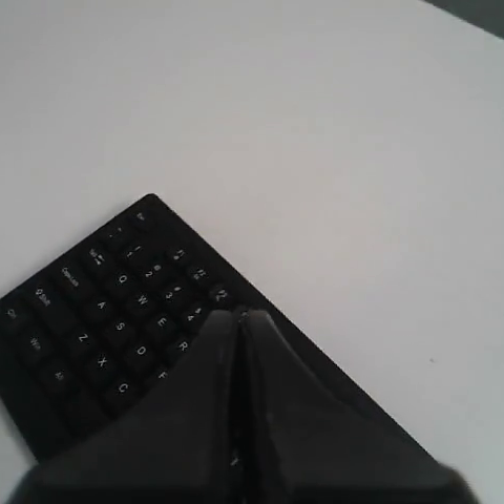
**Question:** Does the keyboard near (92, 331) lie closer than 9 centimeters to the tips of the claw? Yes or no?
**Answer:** no

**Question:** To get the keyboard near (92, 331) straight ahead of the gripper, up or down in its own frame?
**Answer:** down

